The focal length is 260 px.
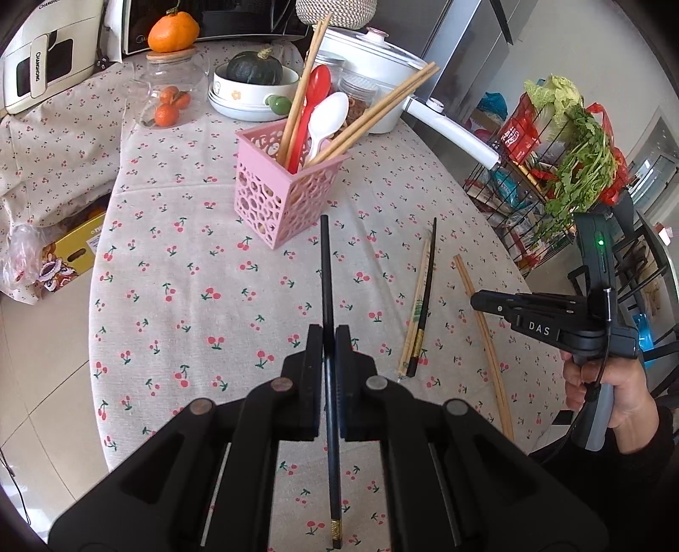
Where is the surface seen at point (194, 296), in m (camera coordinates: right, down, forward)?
(-0.118, 0.026, 0.208)

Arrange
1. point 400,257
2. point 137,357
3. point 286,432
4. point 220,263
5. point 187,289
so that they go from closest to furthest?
point 286,432 → point 137,357 → point 187,289 → point 220,263 → point 400,257

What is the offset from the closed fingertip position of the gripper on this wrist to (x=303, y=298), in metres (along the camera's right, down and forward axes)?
(-0.022, -0.006, 0.109)

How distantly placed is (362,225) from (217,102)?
0.307 metres

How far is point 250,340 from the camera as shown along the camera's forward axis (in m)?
0.204

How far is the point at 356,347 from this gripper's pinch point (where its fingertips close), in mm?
108

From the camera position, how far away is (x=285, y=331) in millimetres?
218

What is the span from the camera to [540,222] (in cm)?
41.4

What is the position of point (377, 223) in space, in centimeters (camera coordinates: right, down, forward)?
(6.4, -5.6, 32.7)

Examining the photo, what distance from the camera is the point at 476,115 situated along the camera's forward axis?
1.910 meters

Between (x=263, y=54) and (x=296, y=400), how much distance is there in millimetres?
467

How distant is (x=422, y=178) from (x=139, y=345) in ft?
1.557

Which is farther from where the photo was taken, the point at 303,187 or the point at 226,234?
the point at 226,234

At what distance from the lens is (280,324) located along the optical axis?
0.220 meters

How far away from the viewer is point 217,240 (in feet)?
0.809

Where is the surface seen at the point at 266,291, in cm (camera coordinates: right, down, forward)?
(-5.6, 2.2, 23.3)

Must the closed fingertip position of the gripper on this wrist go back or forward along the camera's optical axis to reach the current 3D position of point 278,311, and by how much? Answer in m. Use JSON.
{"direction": "forward", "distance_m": 0.095}

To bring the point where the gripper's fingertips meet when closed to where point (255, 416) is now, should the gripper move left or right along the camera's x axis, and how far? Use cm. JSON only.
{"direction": "left", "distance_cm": 1.9}

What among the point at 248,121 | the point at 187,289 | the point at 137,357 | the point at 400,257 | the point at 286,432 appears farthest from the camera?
the point at 248,121

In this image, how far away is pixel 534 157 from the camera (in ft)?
1.276

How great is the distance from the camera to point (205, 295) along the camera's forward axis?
0.697 feet

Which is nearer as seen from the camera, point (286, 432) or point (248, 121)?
point (286, 432)

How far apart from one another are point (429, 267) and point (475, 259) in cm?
10.8

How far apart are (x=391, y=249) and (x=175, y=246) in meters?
0.241

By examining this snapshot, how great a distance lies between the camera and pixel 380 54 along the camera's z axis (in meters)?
0.294

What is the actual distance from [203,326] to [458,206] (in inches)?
17.03

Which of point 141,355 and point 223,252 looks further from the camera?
point 223,252
